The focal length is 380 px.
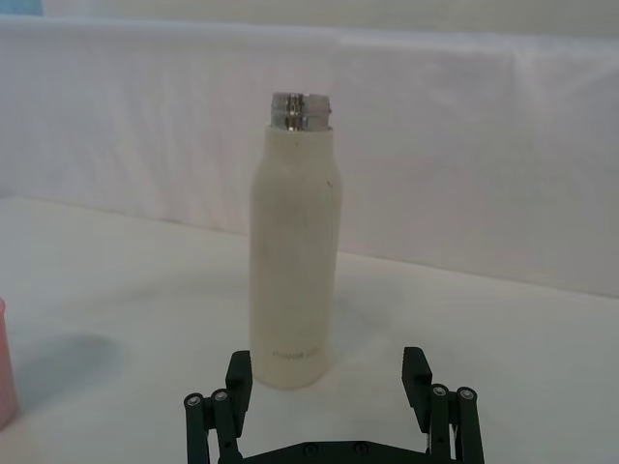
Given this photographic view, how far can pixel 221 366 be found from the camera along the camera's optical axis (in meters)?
0.333

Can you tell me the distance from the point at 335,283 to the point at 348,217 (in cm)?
11.3

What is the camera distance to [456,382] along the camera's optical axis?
32.9cm

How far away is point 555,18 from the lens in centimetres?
48.7

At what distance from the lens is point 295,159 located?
0.825 ft

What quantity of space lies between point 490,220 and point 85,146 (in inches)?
25.04

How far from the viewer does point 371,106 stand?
48.5 centimetres

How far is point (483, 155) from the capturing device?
0.471 meters

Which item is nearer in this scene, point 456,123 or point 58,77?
point 456,123

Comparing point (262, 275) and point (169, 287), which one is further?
point (169, 287)

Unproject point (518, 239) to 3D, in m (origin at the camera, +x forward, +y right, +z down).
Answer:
(0.497, 0.271, 0.001)

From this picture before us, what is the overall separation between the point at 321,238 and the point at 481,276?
346 millimetres

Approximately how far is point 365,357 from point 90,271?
359 mm

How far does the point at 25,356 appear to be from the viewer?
0.331 m

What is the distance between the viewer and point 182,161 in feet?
1.932

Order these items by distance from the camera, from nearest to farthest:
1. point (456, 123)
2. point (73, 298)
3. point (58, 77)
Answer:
1. point (73, 298)
2. point (456, 123)
3. point (58, 77)

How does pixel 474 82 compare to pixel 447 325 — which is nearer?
pixel 447 325

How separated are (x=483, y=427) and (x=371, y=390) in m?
0.087

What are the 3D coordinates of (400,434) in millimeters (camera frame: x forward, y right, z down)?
(275, 64, 143)

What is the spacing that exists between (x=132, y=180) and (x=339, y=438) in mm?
535

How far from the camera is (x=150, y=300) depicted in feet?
1.393

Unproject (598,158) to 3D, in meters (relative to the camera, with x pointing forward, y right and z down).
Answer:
(0.439, 0.333, -0.093)

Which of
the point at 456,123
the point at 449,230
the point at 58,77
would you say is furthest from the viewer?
the point at 58,77
